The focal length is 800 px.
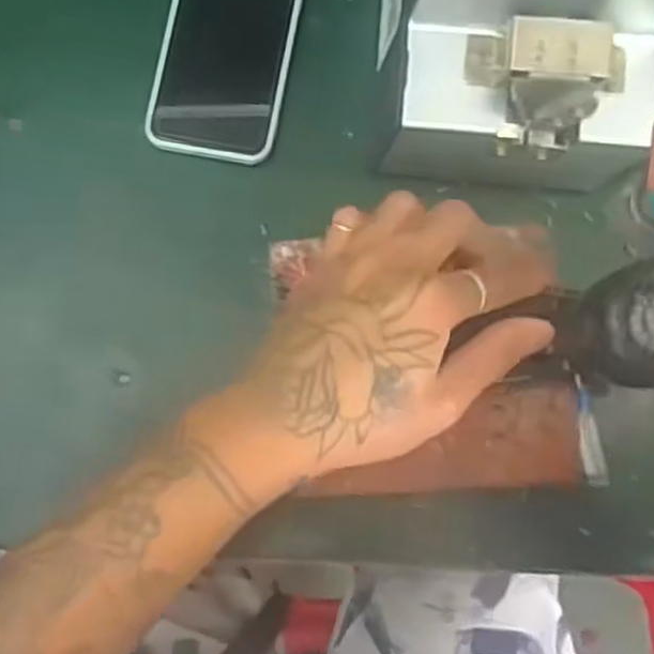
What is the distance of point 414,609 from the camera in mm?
582

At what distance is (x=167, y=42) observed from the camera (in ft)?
1.492

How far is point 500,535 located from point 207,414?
0.627ft

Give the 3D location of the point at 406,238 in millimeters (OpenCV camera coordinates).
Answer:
(33, -41, 370)

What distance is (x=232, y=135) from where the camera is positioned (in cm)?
44.8

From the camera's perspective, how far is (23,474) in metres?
0.433

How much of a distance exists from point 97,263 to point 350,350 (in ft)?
0.630

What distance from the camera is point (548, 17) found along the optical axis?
0.390 meters

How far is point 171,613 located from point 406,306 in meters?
0.374

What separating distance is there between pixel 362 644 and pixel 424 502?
0.207 meters

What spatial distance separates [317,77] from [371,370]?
0.718 feet

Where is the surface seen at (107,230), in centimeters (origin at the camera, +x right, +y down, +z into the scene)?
(-13.1, -5.8, 45.7)

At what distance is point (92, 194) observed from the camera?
1.486 ft

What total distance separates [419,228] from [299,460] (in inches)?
4.69

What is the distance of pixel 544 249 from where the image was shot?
433 mm

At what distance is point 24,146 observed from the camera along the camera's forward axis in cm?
44.1

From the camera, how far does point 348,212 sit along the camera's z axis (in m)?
0.394

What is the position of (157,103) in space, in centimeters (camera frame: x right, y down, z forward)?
(-9.9, -13.0, 44.5)
